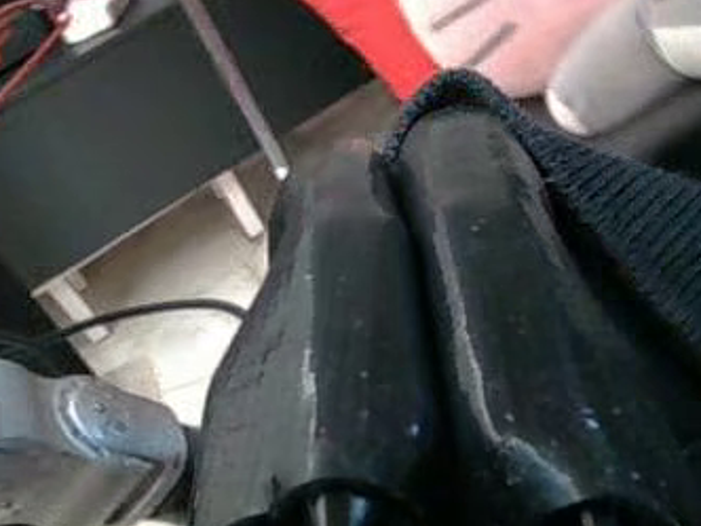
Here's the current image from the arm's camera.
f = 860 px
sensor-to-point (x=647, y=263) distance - 0.08 m.
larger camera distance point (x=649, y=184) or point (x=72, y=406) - Point (x=72, y=406).
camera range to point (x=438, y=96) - 0.09 m.
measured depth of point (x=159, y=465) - 0.36 m.
